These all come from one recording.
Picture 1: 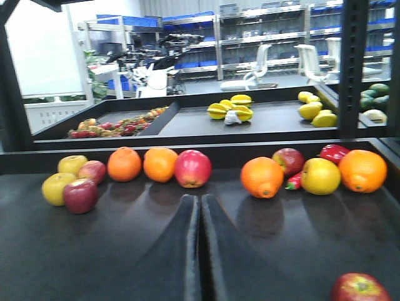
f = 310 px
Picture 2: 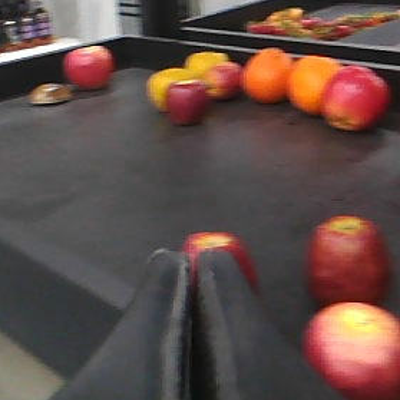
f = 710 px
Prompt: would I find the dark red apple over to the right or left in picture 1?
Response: left

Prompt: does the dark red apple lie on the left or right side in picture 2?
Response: left

